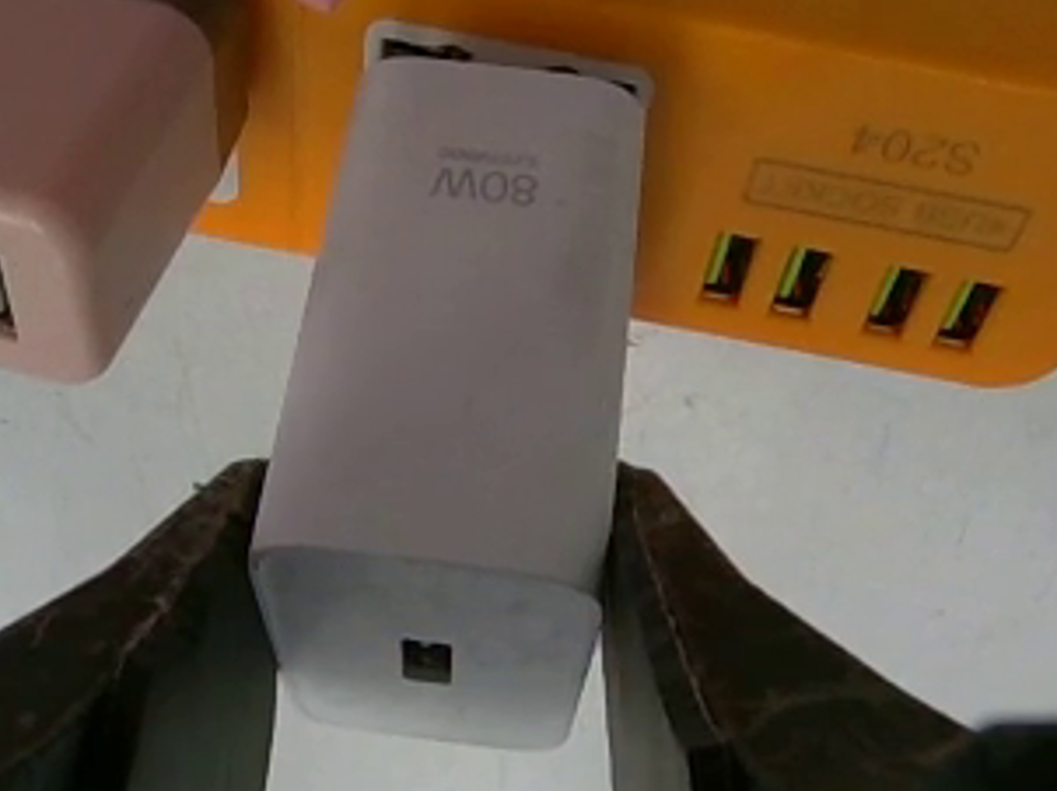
Question: If this photo were rotated a full 360 degrees, would the white charger end up to the left or right of the orange power strip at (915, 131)?
Answer: left

Question: If air were blown at the orange power strip from the outside inward toward the photo's middle, which way would the orange power strip be pushed, left or right?
Answer: left

